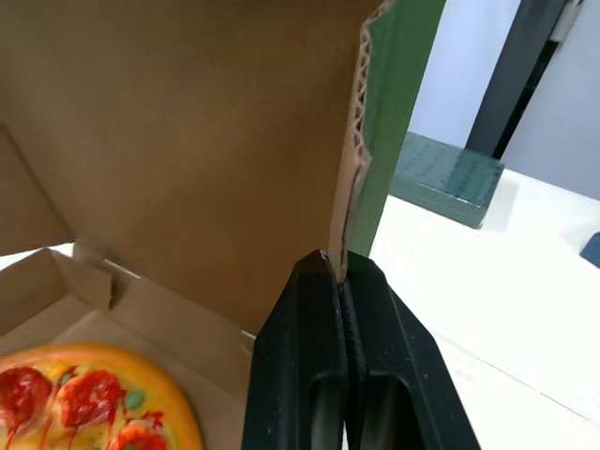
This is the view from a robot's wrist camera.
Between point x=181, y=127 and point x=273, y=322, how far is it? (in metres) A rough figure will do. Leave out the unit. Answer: 0.10
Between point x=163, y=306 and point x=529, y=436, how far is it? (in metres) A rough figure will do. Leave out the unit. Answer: 0.26
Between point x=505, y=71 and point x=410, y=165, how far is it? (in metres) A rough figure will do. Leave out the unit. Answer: 0.33
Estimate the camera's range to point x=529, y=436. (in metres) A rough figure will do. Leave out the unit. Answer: 0.24
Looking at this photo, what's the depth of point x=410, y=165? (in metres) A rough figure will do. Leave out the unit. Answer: 0.47
